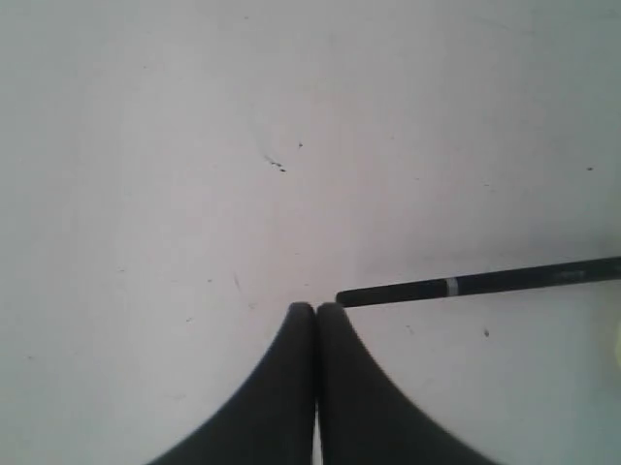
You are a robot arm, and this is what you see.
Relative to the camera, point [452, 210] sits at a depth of 24.9 cm.
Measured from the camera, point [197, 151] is 24.8 cm away.
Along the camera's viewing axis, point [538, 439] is 27.4 cm out.
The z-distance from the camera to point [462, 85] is 23.6 cm.
